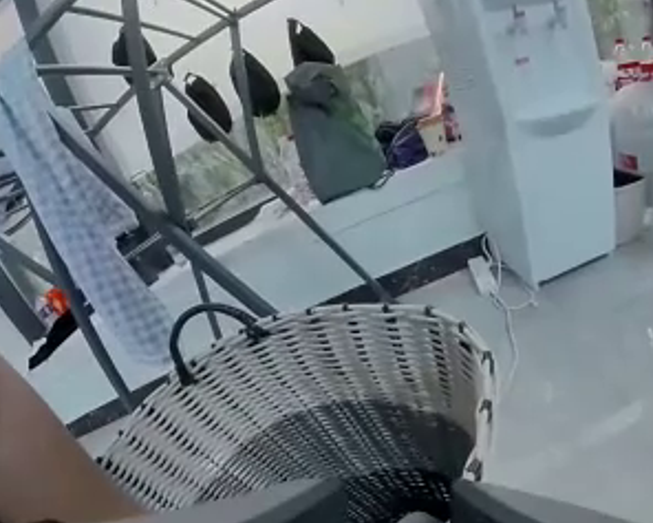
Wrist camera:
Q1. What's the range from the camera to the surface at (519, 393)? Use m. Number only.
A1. 0.55

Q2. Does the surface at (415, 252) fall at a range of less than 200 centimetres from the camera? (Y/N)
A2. Y.

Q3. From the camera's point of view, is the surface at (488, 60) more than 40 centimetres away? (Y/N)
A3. Y.

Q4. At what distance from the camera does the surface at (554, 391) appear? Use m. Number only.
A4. 0.50

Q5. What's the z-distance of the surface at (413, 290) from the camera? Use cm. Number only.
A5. 108

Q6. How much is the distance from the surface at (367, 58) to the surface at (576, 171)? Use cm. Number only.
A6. 84

